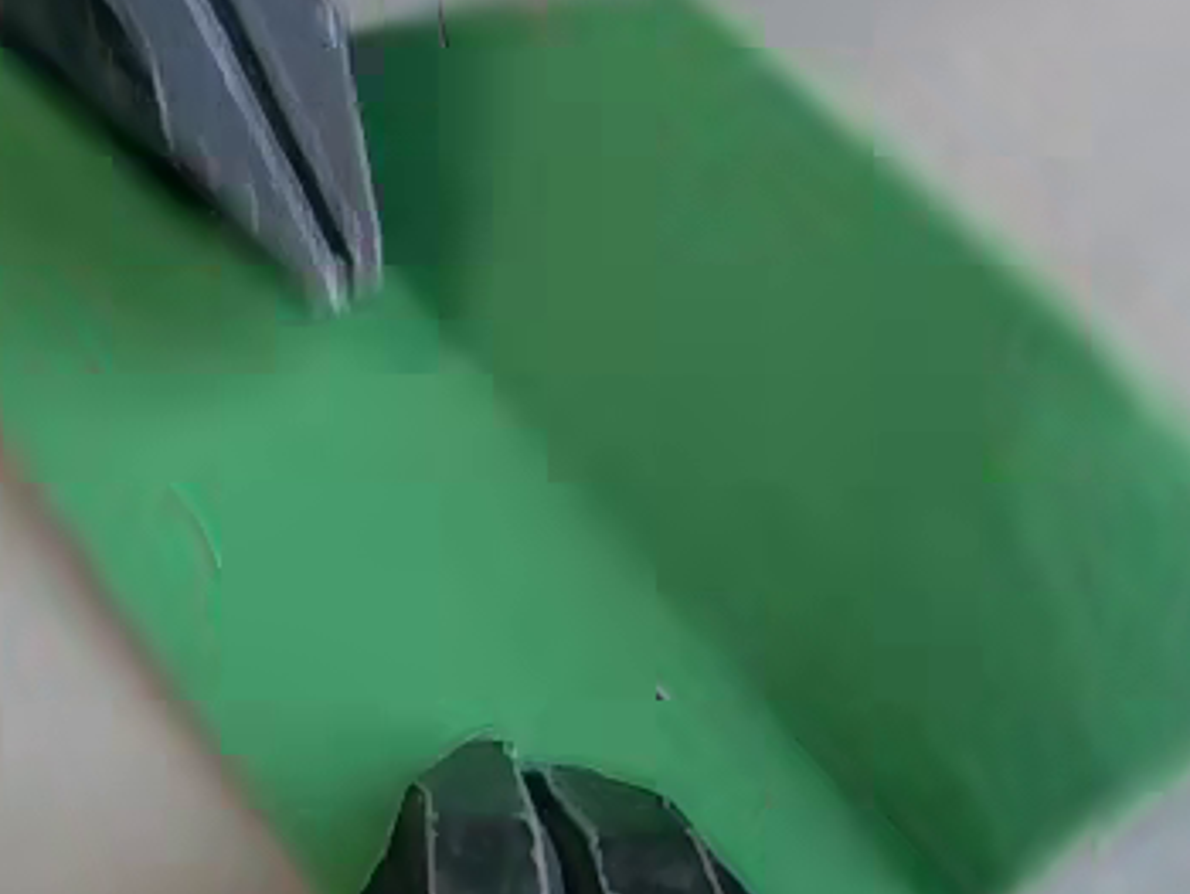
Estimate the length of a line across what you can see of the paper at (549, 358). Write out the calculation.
True size ≈ 7.4 cm
Opposite edges: (147, 641), (859, 141)
Apparent size = sqrt((859 - 147)^2 + (641 - 141)^2) = 870 px
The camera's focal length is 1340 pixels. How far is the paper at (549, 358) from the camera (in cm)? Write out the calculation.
Depth = focal length * true size / apparent size = 1340 * 7.4 / 870 = 11.4 cm
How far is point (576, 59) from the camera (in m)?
0.120
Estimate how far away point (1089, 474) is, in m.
0.099
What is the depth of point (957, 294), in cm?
10.7
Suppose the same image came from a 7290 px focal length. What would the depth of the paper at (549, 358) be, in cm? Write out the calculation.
Depth = focal length * true size / apparent size = 7290 * 7.4 / 870 = 62.0 cm
